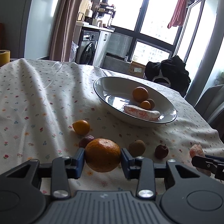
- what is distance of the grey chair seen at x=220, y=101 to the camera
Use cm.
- It's about 98.0 cm away.
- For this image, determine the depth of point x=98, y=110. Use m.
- That's 0.301 m.
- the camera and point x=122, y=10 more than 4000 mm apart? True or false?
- false
